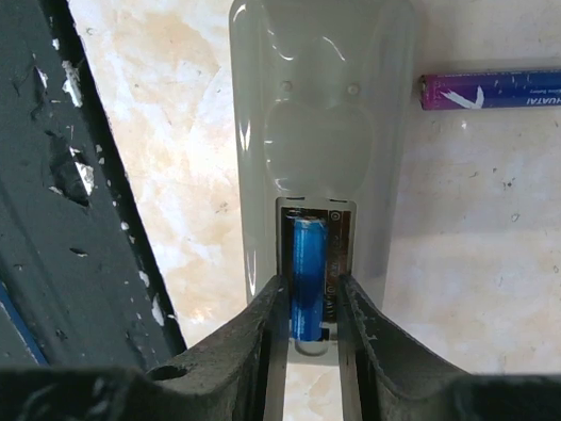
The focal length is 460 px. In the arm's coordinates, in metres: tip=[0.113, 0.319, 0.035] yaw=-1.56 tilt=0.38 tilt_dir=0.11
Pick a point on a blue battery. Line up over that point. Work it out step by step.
Blue battery: pixel (308, 253)
Spot straight below the gripper: (313, 293)
Gap right in the picture: about -0.002 m
Gap up in the picture: about 0.015 m
Picture right, in the arm's axes = (cos(yaw), sin(yaw)) = (cos(-1.56), sin(-1.56)) = (0.011, -1.000)
Picture up, in the arm's axes = (-sin(yaw), cos(yaw)) = (1.000, 0.011)
Move = gap right * picture right + gap up * picture up = -0.002 * (0.011, -1.000) + 0.015 * (1.000, 0.011) = (0.015, 0.002) m
Goal = tip + move = (0.113, 0.319) + (0.015, 0.002) = (0.128, 0.321) m
Distance to move = sqrt(0.015^2 + 0.002^2) = 0.015 m
Lined up to begin with (within 0.02 m)? 0.015 < 0.02, so yes
